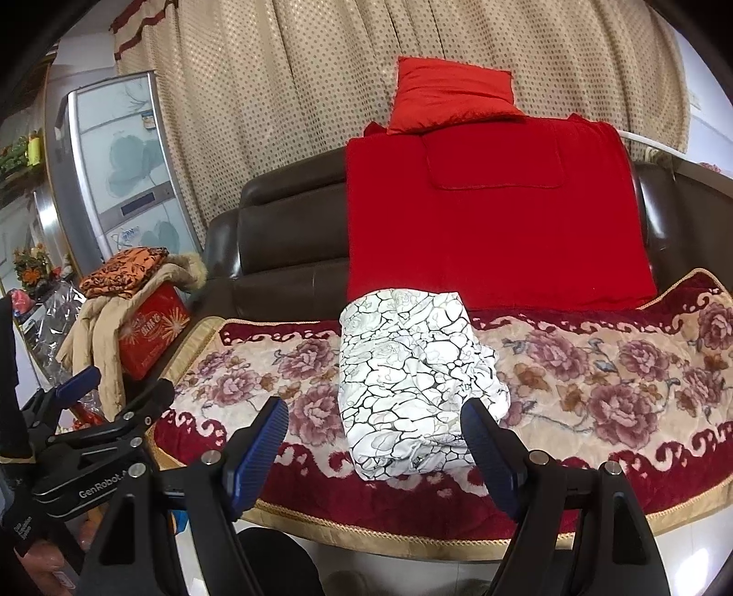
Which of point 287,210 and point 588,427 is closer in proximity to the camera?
point 588,427

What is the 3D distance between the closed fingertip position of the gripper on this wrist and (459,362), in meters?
0.28

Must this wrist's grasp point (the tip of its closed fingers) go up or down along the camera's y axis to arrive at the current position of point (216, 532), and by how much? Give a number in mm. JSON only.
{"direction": "down", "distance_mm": 21}

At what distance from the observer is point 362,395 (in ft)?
1.26

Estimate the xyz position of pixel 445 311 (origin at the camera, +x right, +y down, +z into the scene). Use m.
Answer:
(0.127, -0.019, 0.466)

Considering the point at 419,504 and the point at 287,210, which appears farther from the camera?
the point at 287,210

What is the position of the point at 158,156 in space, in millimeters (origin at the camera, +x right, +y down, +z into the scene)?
(-981, -769, 848)

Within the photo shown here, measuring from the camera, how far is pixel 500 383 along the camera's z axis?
34.4cm

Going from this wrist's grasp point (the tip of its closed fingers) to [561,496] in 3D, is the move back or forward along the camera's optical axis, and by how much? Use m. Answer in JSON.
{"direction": "back", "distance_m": 0.070}

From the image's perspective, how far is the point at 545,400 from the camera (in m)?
0.36

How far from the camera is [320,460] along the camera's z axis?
1.285 feet

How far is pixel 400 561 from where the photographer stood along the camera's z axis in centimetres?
52.1

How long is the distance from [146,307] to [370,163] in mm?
784

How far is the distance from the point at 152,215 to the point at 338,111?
0.91 meters

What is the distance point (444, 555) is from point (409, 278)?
61.1 cm

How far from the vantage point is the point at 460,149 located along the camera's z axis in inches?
25.24

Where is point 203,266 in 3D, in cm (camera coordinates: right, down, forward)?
(-64.8, -21.9, 93.7)

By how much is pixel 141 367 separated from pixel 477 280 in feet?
3.18

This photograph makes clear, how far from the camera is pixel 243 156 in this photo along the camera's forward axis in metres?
0.95

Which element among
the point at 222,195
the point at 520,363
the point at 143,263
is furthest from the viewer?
the point at 222,195

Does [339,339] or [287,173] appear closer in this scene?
[339,339]

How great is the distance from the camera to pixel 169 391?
0.480ft

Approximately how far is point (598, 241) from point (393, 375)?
0.64 metres

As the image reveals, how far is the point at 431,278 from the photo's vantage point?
0.70 m

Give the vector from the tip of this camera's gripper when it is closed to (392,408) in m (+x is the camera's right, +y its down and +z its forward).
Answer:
(0.026, 0.072, 0.215)

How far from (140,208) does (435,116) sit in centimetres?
120.6

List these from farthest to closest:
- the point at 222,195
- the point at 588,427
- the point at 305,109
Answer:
the point at 222,195, the point at 305,109, the point at 588,427
